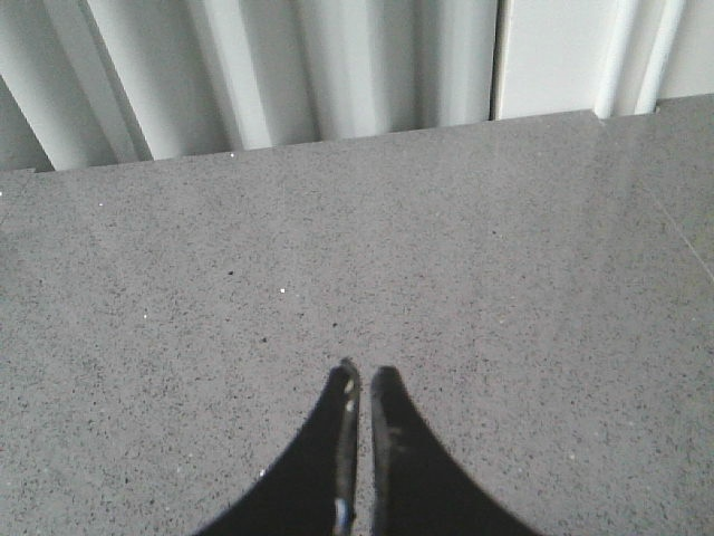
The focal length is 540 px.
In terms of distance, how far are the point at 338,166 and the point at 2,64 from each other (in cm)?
37.5

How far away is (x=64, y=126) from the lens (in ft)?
2.14

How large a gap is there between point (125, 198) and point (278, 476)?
605 mm

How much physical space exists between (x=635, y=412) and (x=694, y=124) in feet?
1.28

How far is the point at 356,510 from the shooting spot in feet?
0.30

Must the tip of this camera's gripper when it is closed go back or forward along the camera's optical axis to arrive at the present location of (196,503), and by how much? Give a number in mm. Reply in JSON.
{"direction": "forward", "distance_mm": 245}

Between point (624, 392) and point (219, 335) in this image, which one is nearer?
point (624, 392)

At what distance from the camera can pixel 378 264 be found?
50.5 cm

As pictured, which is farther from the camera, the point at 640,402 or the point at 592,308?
the point at 592,308

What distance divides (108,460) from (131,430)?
0.080ft

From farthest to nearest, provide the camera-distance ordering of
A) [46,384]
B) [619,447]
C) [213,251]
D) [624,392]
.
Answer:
1. [213,251]
2. [46,384]
3. [624,392]
4. [619,447]

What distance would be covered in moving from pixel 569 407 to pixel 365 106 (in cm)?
41.3

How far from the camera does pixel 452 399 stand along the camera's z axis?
0.40m

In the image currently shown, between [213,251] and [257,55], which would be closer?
[213,251]

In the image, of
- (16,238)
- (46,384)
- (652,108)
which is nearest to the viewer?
(46,384)

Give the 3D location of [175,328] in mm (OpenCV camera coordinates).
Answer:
(-160, 63, 472)

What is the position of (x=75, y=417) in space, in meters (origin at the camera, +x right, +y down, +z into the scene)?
(-0.217, 0.122, 0.418)

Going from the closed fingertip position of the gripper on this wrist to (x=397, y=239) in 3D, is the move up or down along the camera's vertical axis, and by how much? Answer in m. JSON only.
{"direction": "up", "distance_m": 0.048}

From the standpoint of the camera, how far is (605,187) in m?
0.55

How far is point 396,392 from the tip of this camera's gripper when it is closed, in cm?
2.0

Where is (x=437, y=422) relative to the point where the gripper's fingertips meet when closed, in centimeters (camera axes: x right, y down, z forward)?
(5.4, 8.6, 27.1)

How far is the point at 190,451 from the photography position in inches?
15.33

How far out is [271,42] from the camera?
59.6 cm

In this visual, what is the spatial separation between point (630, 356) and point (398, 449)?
0.39m

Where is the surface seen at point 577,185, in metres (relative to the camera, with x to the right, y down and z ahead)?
(0.220, -0.071, 0.558)

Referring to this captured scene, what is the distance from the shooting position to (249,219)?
0.57 m

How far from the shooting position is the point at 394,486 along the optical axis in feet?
0.23
